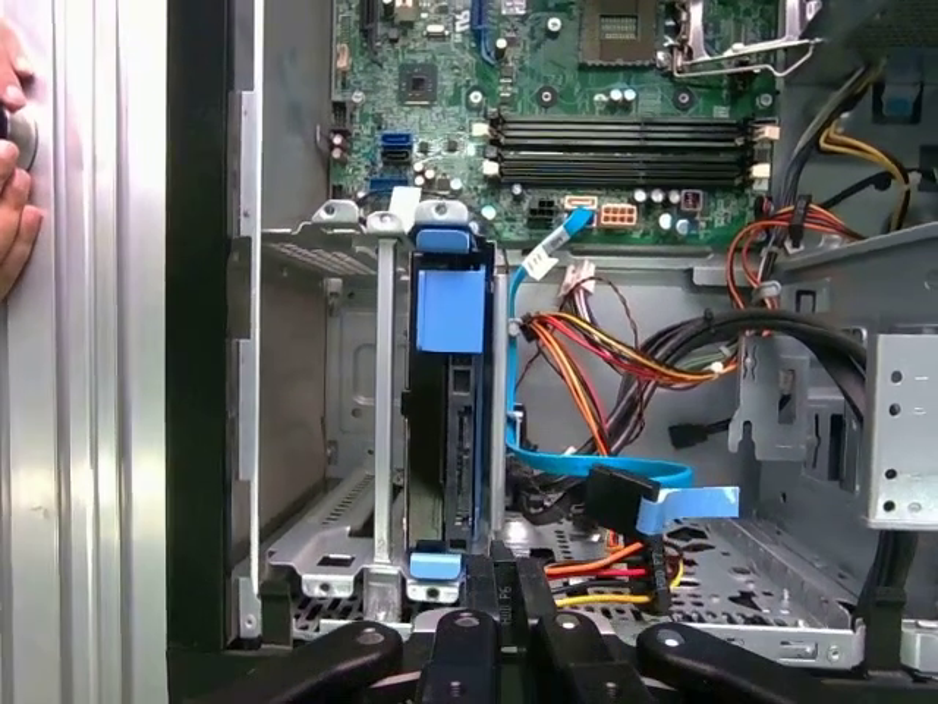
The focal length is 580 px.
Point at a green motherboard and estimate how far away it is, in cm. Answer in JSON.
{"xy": [434, 74], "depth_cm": 32.1}
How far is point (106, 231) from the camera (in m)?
0.355
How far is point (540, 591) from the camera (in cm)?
13.1
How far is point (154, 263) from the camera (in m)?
0.355
